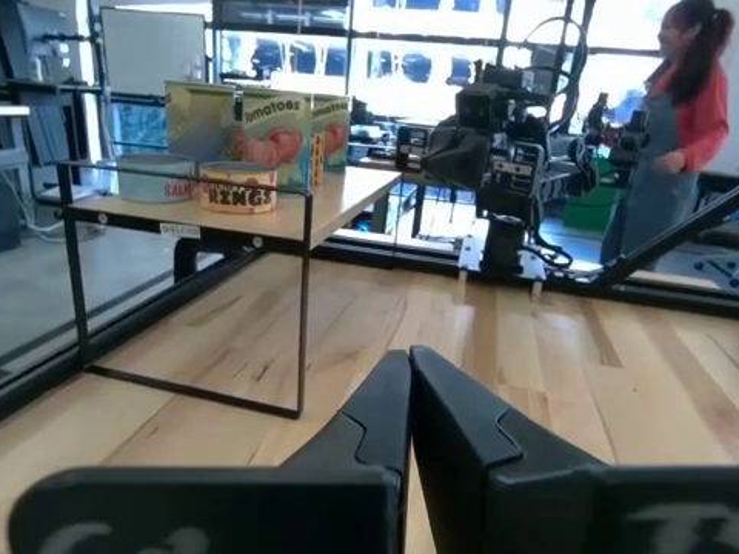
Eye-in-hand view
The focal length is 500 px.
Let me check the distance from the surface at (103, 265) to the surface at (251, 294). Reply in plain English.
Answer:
The surface at (103, 265) and the surface at (251, 294) sit about 275 cm from each other.
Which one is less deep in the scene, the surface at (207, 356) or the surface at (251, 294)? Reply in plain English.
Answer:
In this photo, of the surface at (207, 356) and the surface at (251, 294), the one closer to the camera is the surface at (207, 356).
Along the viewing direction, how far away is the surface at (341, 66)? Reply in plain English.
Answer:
The camera's distance to the surface at (341, 66) comes out to 362 cm.
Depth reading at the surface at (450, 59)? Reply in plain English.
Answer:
From where the picture was taken, the surface at (450, 59) is about 349 cm away.
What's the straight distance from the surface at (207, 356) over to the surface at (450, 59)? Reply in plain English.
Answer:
The distance from the surface at (207, 356) to the surface at (450, 59) is 348 cm.
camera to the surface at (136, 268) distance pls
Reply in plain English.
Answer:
In this image, the depth of the surface at (136, 268) is roughly 295 cm.
